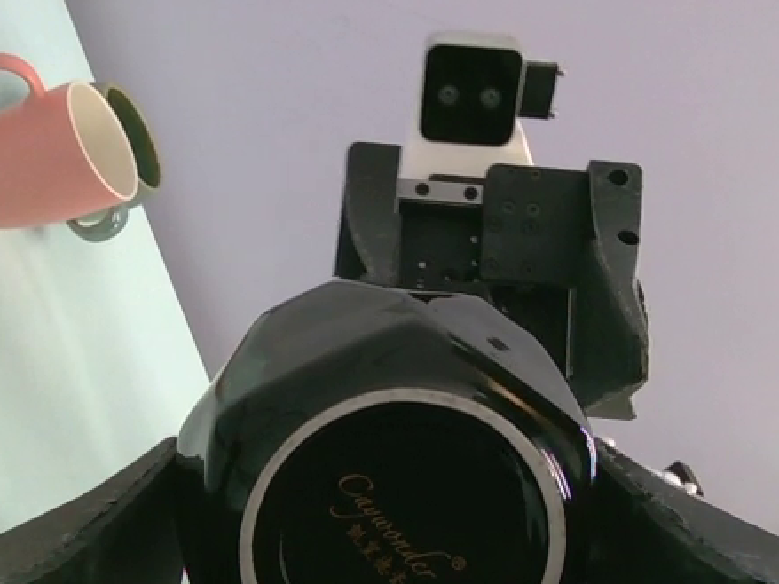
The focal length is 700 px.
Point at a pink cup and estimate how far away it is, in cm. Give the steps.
Pixel: (25, 141)
Edges: (39, 77), (39, 226)
Span in the image = 226 - 77 = 149 px
True span ≈ 9.6 cm
Distance from the camera = focal length · true span / span in the image = 700 · 9.6 / 149 = 45.1 cm
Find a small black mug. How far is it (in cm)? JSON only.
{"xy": [400, 531], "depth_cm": 10.5}
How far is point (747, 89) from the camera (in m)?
0.774
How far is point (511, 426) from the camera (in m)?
0.101
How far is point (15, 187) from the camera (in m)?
0.444
